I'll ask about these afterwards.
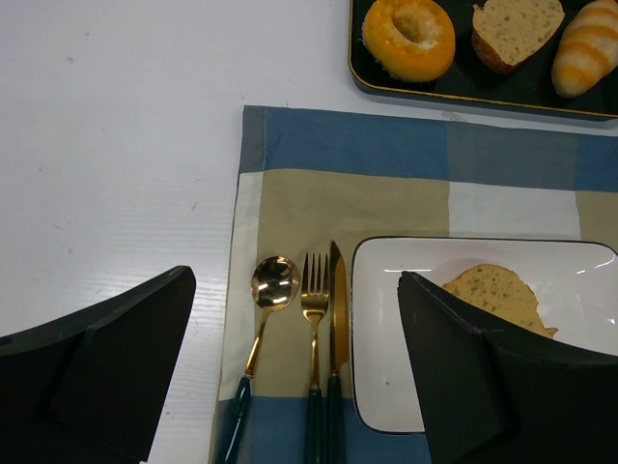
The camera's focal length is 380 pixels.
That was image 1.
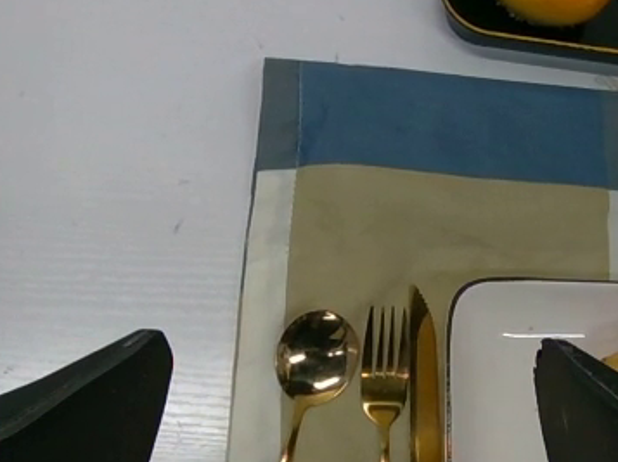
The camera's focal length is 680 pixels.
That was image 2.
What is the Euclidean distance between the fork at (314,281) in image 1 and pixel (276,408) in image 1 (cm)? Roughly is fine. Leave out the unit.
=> 11
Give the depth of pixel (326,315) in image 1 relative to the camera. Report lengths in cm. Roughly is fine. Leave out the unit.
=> 33
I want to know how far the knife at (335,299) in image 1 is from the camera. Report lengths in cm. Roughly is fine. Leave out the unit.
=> 33
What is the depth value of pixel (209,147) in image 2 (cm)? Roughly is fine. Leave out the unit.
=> 38
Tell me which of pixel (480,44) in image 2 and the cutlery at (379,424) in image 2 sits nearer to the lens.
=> cutlery at (379,424) in image 2
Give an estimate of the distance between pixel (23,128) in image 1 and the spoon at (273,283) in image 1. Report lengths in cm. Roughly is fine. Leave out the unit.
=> 27
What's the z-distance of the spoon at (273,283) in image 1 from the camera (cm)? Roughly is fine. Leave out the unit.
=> 32
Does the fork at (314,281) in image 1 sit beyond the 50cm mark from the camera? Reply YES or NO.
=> NO
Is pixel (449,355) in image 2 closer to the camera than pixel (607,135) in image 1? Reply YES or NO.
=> YES
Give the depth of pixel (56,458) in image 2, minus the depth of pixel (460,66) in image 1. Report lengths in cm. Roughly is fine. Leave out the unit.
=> -30
